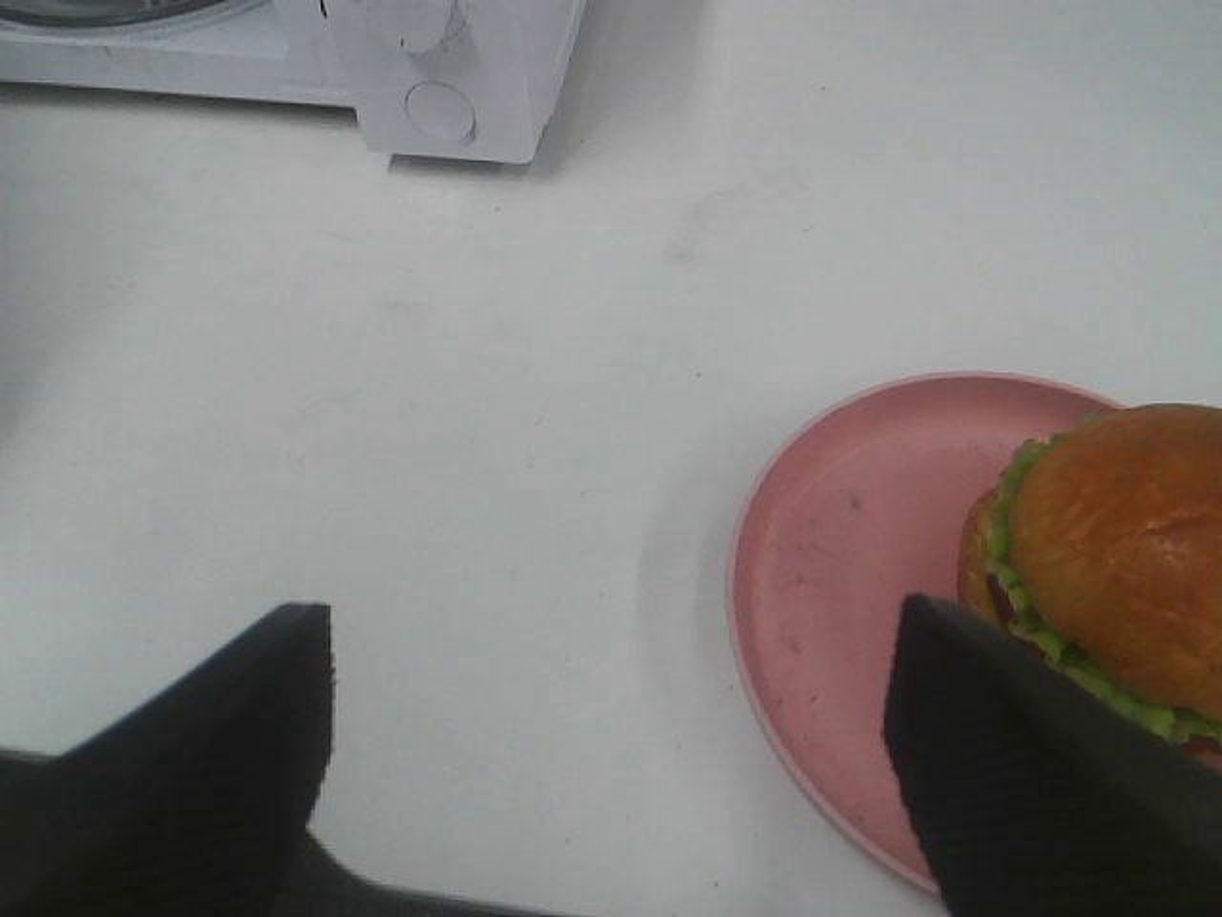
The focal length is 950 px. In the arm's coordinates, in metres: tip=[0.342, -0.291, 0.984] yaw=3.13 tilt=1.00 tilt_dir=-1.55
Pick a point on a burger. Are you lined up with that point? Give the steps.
Burger: pixel (1117, 554)
Where the gripper would land if it went straight down: below the image
Gap right in the image ≈ 0.140 m
Gap up in the image ≈ 0.082 m
Image right, in the arm's axes = (cos(yaw), sin(yaw)) = (cos(3.13), sin(3.13)) = (-1.000, 0.012)
Image up, in the arm's axes = (-sin(yaw), cos(yaw)) = (-0.012, -1.000)
Move = gap right · image right + gap up · image up = 0.140 · (-1.000, 0.012) + 0.082 · (-0.012, -1.000) = (-0.141, -0.080) m
Target = tip + move = (0.342, -0.291) + (-0.141, -0.080) = (0.201, -0.371) m
Distance to move = √((-0.141)² + (-0.080)²) = 0.162 m
Lined up (within 0.02 m)? 0.162 ≥ 0.02, so no
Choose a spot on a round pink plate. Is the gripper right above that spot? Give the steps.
Round pink plate: pixel (860, 554)
Where the gripper would land if it went straight down: below the image
Gap right in the image ≈ 0.095 m
Gap up in the image ≈ 0.134 m
Image right, in the arm's axes = (cos(yaw), sin(yaw)) = (cos(3.13), sin(3.13)) = (-1.000, 0.012)
Image up, in the arm's axes = (-sin(yaw), cos(yaw)) = (-0.012, -1.000)
Move = gap right · image right + gap up · image up = 0.095 · (-1.000, 0.012) + 0.134 · (-0.012, -1.000) = (-0.097, -0.133) m
Target = tip + move = (0.342, -0.291) + (-0.097, -0.133) = (0.245, -0.424) m
Distance to move = √((-0.097)² + (-0.133)²) = 0.165 m
Lined up (within 0.02 m)? 0.165 ≥ 0.02, so no
